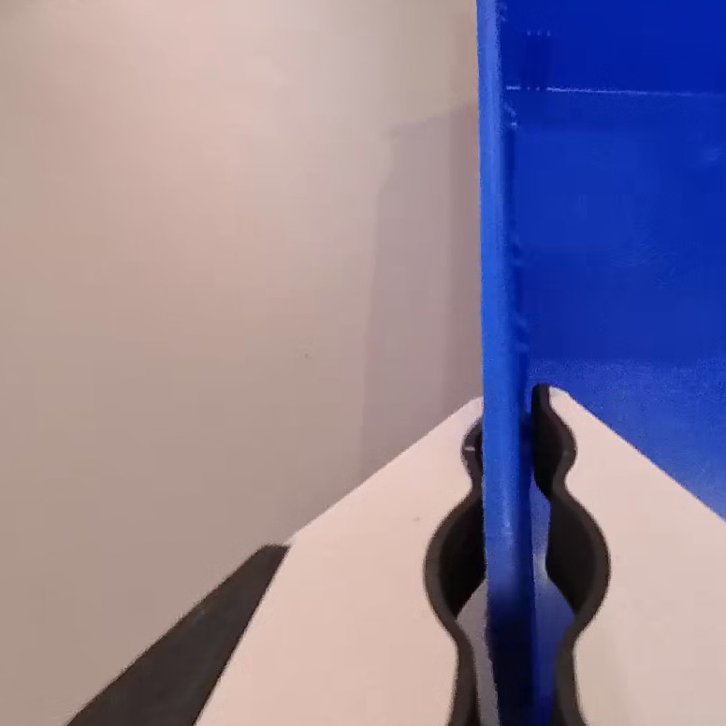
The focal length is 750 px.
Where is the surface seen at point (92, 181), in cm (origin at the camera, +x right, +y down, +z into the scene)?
(-9.3, -6.1, 31.5)

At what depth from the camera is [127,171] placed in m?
0.317

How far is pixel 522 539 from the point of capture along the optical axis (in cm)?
11.3

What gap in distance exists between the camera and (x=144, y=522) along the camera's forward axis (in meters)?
0.220

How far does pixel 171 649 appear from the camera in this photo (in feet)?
0.273

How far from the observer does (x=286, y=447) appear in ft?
0.757

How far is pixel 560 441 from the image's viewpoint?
11.5 centimetres

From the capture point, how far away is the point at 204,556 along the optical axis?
0.211 metres

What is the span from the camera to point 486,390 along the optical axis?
12.4cm

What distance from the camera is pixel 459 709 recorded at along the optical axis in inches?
2.74
